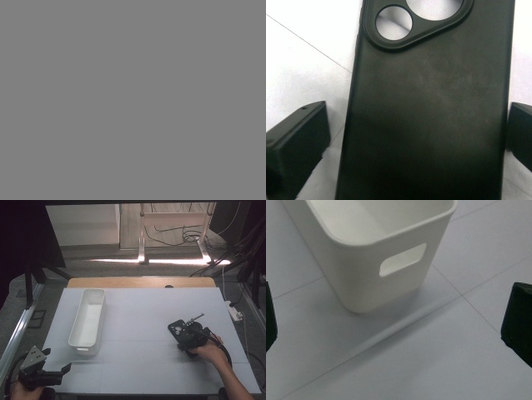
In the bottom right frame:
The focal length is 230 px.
[request] Give me the depth of the white oblong bin at [361, 273].
(1) 160 mm
(2) 265 mm
(3) 97 mm
[reply] 1
[request] Give me the depth of the spot at pixel [499, 336].
(1) 394 mm
(2) 704 mm
(3) 220 mm
(4) 123 mm
[reply] 3
[request] Give me the depth of the spot at pixel [327, 349].
(1) 193 mm
(2) 323 mm
[reply] 1
[request] Give me the depth of the spot at pixel [396, 271].
(1) 183 mm
(2) 99 mm
(3) 340 mm
(4) 632 mm
[reply] 1
[request] Give me the depth of the spot at pixel [414, 238].
(1) 236 mm
(2) 350 mm
(3) 160 mm
(4) 519 mm
[reply] 3
[request] Give me the depth of the spot at pixel [286, 285].
(1) 854 mm
(2) 438 mm
(3) 225 mm
[reply] 3
